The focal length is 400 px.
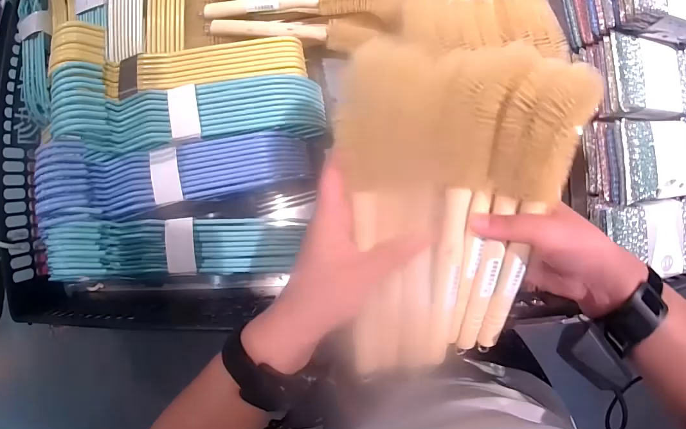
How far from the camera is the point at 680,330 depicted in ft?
0.682

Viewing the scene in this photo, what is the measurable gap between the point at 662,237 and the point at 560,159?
219 mm

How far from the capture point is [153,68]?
400 millimetres

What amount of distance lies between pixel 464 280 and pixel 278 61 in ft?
1.047

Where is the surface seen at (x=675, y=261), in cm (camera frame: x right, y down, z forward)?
(37.2, 5.3, 32.7)

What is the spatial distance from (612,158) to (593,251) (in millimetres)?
190

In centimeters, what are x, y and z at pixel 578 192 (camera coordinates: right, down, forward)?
(29.0, -2.9, 42.9)

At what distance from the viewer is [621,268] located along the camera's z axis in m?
0.242

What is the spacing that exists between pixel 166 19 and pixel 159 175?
0.210 meters

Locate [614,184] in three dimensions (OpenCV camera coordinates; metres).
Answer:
(0.305, -0.036, 0.370)

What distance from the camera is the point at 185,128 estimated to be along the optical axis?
1.269ft

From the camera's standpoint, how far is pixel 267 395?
0.256 metres

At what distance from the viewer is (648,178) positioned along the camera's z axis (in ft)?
1.071

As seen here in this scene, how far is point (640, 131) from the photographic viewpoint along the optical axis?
32.6 cm

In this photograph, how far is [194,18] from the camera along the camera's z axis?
0.434 metres

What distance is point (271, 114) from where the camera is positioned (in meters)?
0.416

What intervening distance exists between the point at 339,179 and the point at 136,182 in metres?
0.245
